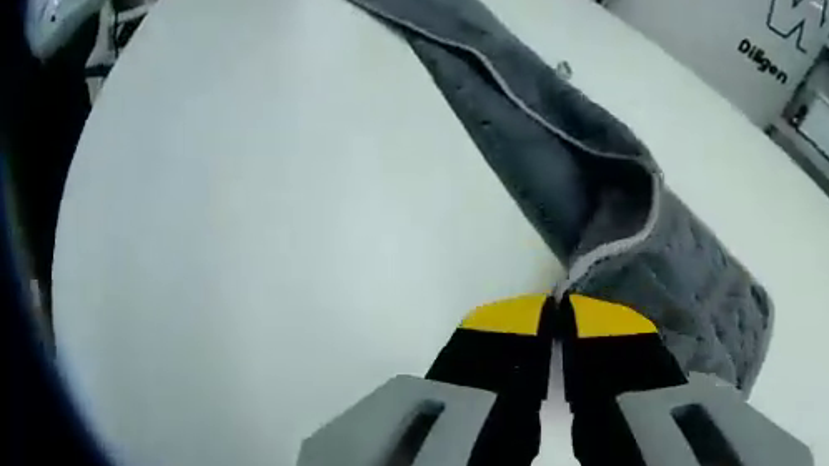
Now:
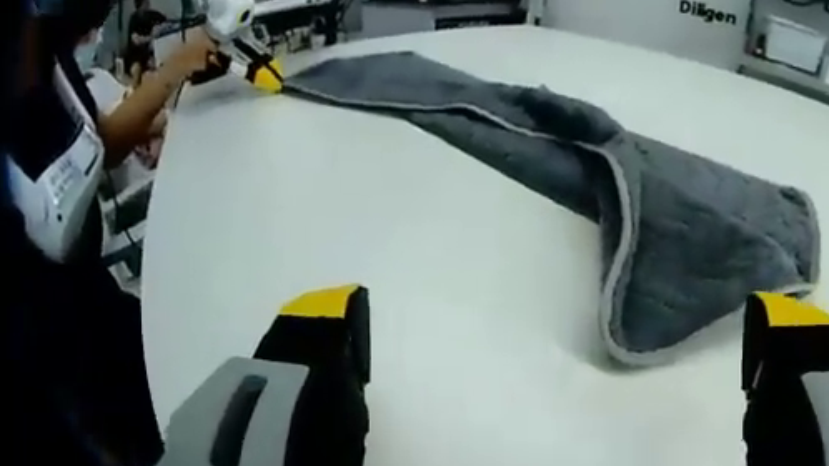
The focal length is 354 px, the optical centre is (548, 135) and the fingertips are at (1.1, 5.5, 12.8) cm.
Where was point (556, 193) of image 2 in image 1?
[516, 186]
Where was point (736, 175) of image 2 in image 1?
[716, 248]
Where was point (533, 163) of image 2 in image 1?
[510, 143]
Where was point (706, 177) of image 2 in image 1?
[686, 236]
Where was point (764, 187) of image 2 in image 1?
[738, 274]
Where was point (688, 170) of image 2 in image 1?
[672, 221]
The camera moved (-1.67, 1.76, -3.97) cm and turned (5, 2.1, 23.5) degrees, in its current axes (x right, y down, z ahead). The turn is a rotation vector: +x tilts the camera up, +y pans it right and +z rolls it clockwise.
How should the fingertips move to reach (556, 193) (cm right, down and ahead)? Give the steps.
Same point in image 1: (516, 186)
Lens distortion: small
Corrected for the turn = (516, 186) rotated by (-5, -2.1, -23.5) degrees = (532, 229)
Shift in y = 229 - 193 = 36 px
Pixels from centre = 229 - 135 = 94 px
Depth = (focal length * move down - pixels from centre * move ahead) / shift = (354 * 1.76 - 94 * (-3.97)) / 36 = (623.04 - (-373.18)) / 36 = 996.22 / 36 = 27.7 cm
Right of the camera = (x - centre x) * depth / focal length = (556 - 548) * 27.7 / 354 = 0.6 cm
Down from the camera = (y - centre y) * depth / focal length = (193 - 135) * 27.7 / 354 = 4.5 cm
Offset = (right, down, depth) - fingertips = (0.6, 4.5, 27.7) - (1.1, 5.5, 12.8) = (-0.5, -1.0, 14.9) cm
Between the fingers? no
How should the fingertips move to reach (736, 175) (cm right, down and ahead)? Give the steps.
Same point in image 1: (716, 248)
Lens distortion: noticeable, but triangulation still works here
Corrected for the turn = (716, 248) rotated by (-5, -2.1, -23.5) degrees = (742, 204)
Shift in y = 204 - 175 = 29 px
Pixels from centre = 204 - 135 = 69 px
Depth = (focal length * move down - pixels from centre * move ahead) / shift = (354 * 1.76 - 69 * (-3.97)) / 29 = (623.04 - (-273.93)) / 29 = 896.97 / 29 = 30.9 cm
Right of the camera: about 18.4 cm
Down from the camera: about 3.9 cm
Offset = (right, down, depth) - fingertips = (18.4, 3.9, 30.9) - (1.1, 5.5, 12.8) = (17.3, -1.6, 18.1) cm
Between the fingers? no
